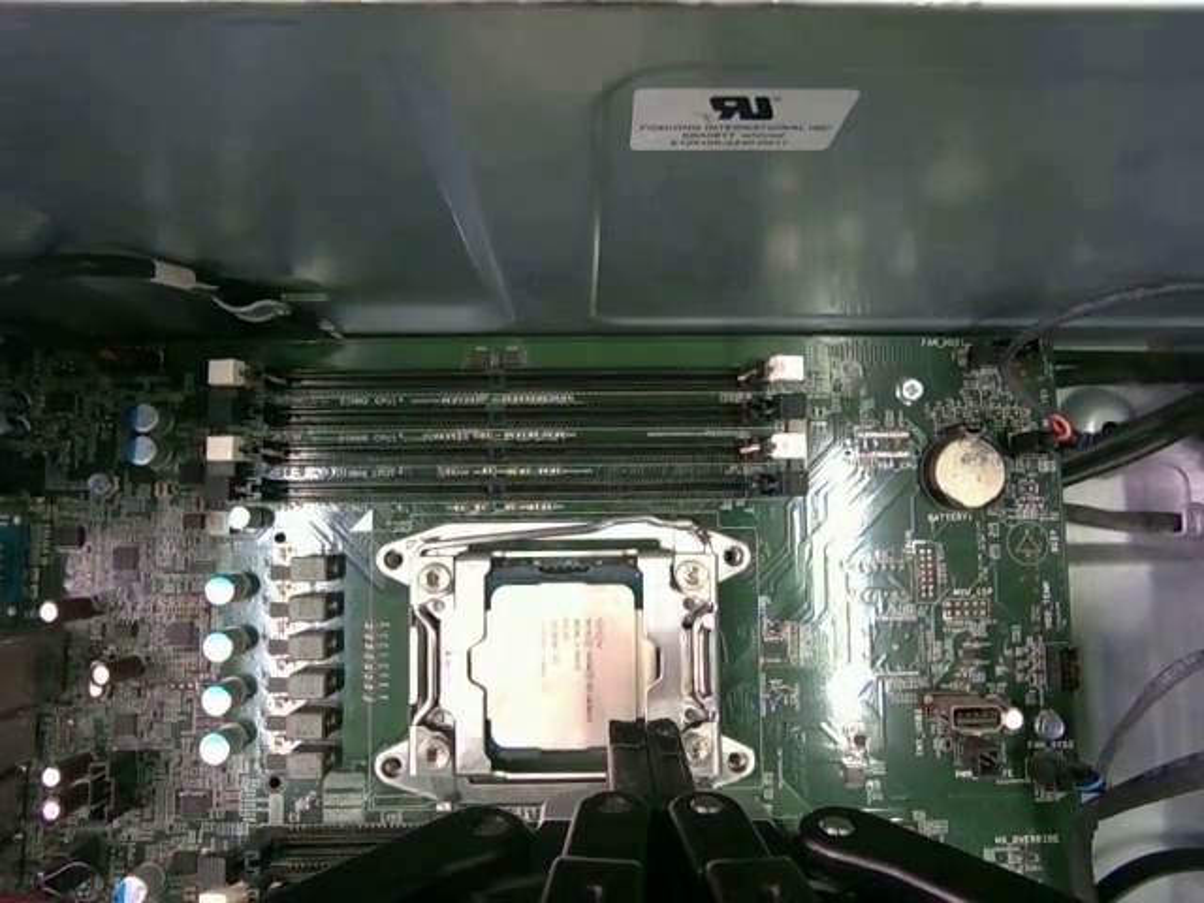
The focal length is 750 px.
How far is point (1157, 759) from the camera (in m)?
0.22
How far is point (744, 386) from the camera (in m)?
0.21
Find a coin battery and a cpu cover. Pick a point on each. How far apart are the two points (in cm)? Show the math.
Coin battery: at (964, 469), depth ~ 20.6 cm
Cpu cover: at (437, 657), depth ~ 19.9 cm
Offset across the image ~ 15.3 cm
Depth offset = 20.6 - 19.9 = 0.7 cm
Straight-line distance = sqrt(offset across the image**2 + depth offset**2) = sqrt(15.3**2 + 0.7**2) = 15.3 cm
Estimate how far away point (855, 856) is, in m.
0.10
